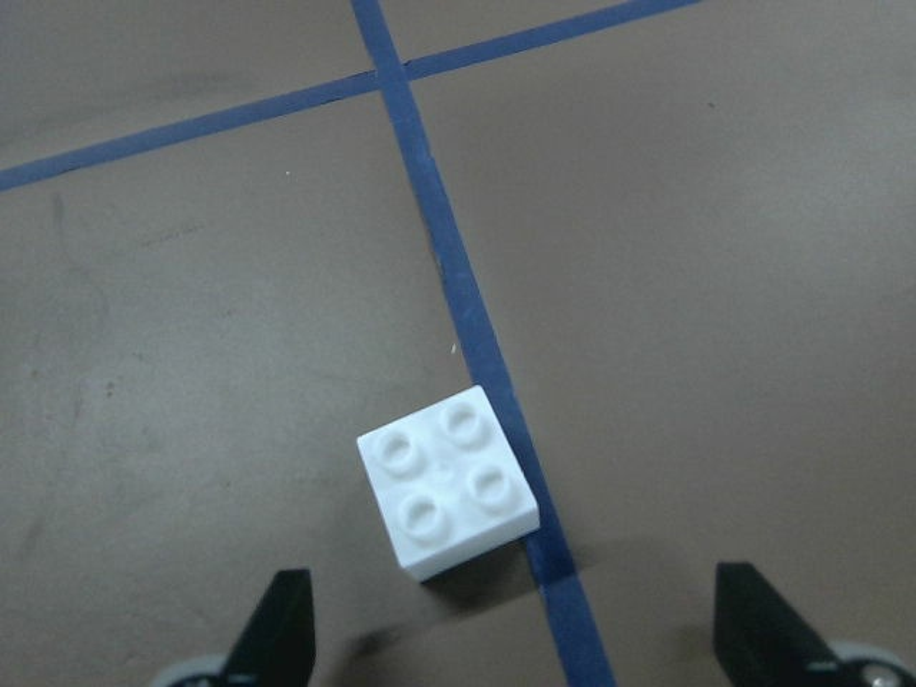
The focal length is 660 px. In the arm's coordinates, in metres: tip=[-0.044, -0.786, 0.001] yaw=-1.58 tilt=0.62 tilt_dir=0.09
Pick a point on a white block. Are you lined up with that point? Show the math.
White block: at (452, 494)
Where the gripper would land if lowered straight down: (511, 587)
Gap right in the picture ≈ -0.012 m
Gap up in the picture ≈ 0.015 m
Picture right, in the arm's axes = (cos(yaw), sin(yaw)) = (cos(-1.58), sin(-1.58)) = (-0.009, -1.000)
Picture up, in the arm's axes = (-sin(yaw), cos(yaw)) = (1.000, -0.009)
Move = gap right × picture right + gap up × picture up = -0.012 × (-0.009, -1.000) + 0.015 × (1.000, -0.009) = (0.015, 0.012) m
New position = tip + move = (-0.044, -0.786) + (0.015, 0.012) = (-0.029, -0.774) m
Length of the move = √(0.015² + 0.012²) = 0.019 m
Lined up (within 0.02 m)? 0.019 < 0.02, so yes
